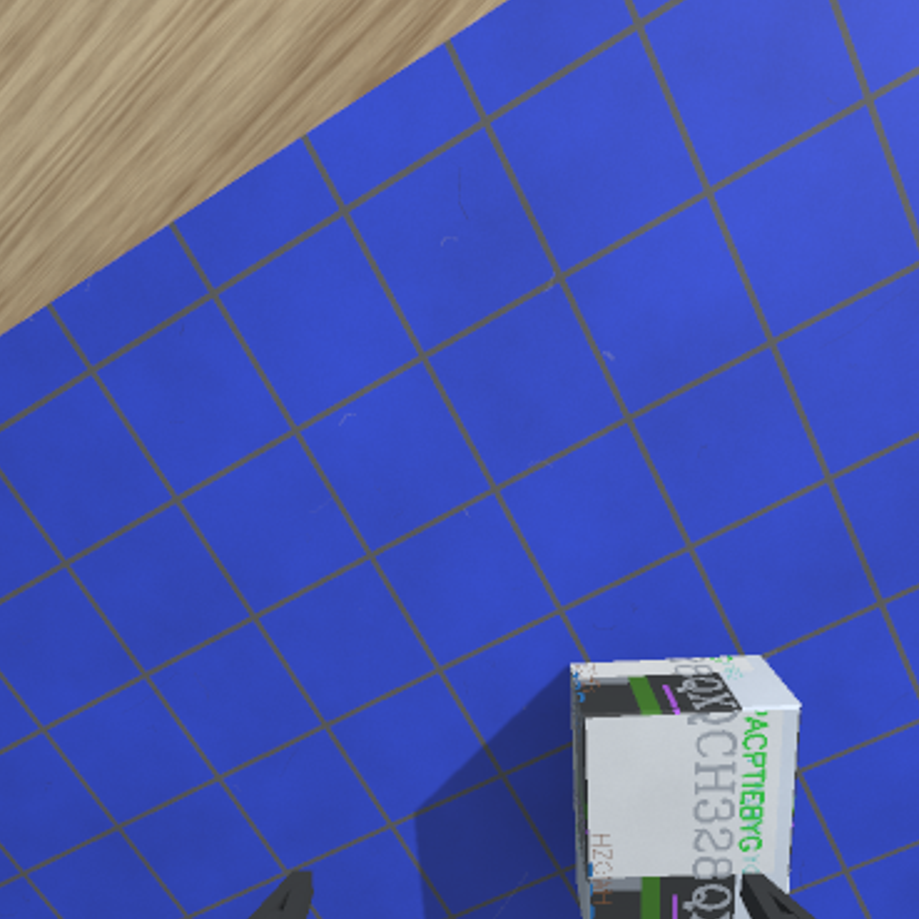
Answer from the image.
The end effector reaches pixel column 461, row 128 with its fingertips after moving 0.012m to the left, 0.140m up and 0.094m forward.
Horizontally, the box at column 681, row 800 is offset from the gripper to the right.
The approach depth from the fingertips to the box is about 0.065m.
